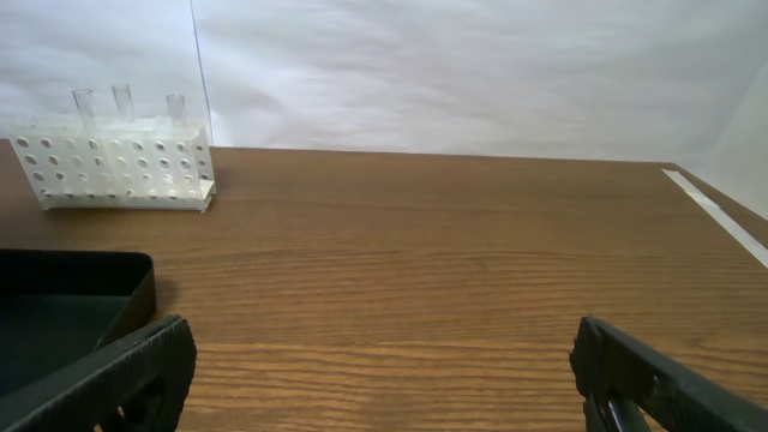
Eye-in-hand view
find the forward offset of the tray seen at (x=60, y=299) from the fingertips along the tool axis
5.8 in
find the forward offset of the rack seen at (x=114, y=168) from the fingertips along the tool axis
11.7 in
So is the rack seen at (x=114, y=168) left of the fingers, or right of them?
left
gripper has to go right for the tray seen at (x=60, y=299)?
no
